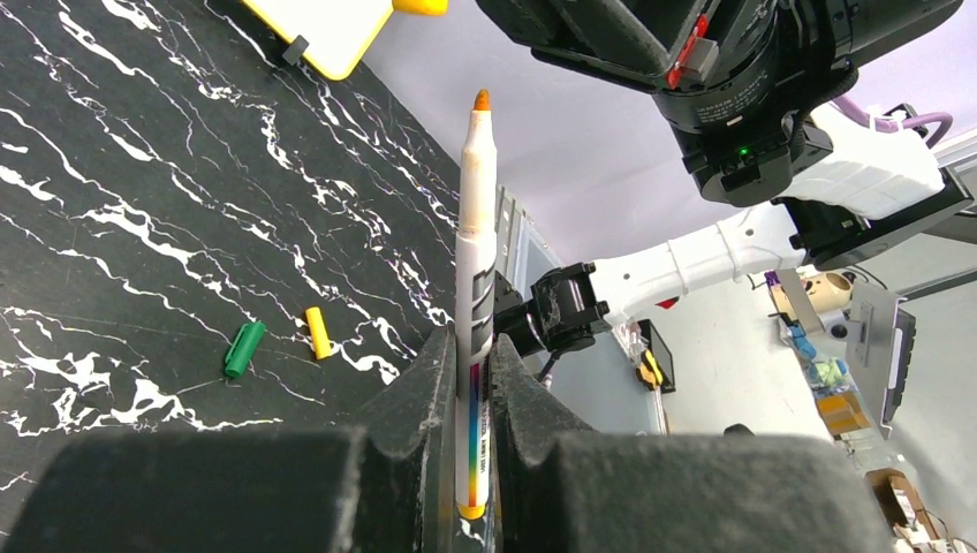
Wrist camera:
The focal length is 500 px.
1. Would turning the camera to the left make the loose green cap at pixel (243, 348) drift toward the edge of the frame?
No
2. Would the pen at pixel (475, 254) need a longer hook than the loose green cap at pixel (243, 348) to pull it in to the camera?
No
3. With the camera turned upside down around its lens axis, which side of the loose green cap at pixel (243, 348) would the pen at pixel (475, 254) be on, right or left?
Left
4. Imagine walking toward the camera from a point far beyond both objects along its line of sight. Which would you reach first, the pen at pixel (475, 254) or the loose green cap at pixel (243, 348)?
The loose green cap
